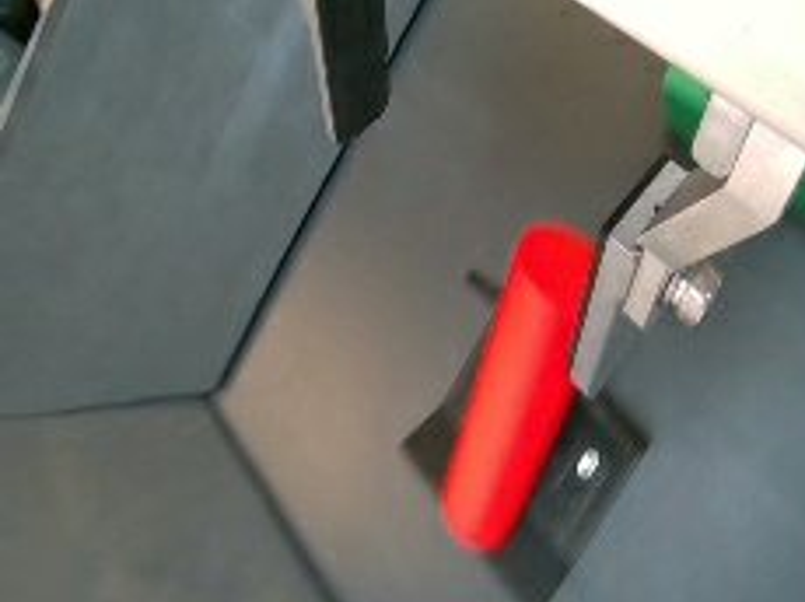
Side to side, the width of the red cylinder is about 0.05 metres.
